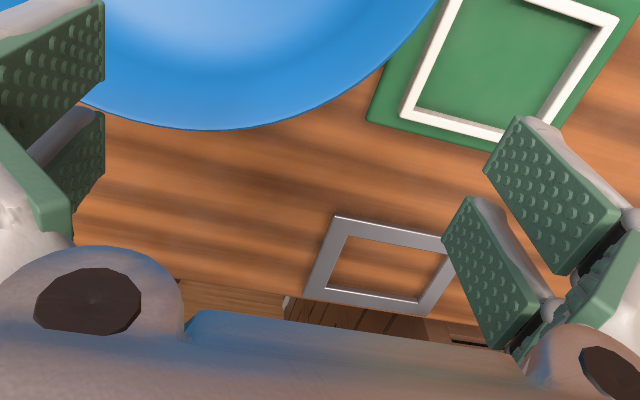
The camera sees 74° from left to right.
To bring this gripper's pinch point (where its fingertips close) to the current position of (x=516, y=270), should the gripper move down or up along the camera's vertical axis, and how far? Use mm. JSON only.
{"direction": "down", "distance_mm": 36}

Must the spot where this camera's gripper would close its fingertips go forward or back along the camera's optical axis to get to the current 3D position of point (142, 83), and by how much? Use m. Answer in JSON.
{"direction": "forward", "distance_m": 0.113}

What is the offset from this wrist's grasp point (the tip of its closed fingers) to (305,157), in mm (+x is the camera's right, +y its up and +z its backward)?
(-7, 17, -214)

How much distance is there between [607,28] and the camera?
274 millimetres

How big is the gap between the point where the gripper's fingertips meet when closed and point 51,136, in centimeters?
6.5

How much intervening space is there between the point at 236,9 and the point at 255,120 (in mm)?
76

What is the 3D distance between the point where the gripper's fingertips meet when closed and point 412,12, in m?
0.119

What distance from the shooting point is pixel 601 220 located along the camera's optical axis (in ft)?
0.297

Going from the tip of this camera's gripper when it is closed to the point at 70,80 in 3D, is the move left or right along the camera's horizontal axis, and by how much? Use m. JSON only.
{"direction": "left", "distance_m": 0.051}

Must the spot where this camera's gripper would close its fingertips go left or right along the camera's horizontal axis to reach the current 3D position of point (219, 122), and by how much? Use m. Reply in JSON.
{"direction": "left", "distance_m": 0.051}

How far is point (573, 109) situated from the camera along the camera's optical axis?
31.9 centimetres

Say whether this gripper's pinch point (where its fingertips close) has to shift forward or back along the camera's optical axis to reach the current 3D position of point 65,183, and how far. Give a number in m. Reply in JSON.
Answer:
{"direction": "back", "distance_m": 0.026}

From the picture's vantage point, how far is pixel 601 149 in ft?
1.150

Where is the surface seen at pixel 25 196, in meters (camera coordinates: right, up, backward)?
(-0.032, 0.000, -0.047)

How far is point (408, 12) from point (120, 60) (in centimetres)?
16.0

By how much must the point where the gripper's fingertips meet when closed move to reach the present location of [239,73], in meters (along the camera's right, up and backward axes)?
(-0.044, 0.058, -0.128)

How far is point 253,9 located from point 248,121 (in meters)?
0.074

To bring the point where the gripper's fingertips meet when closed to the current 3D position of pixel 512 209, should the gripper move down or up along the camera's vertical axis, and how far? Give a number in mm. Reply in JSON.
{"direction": "down", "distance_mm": 20}

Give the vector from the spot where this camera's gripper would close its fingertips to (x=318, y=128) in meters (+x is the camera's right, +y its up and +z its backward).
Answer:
(0.003, 0.037, -0.199)

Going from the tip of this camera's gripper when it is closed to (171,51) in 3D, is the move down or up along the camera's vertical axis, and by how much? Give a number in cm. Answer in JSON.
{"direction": "up", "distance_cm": 7.2}
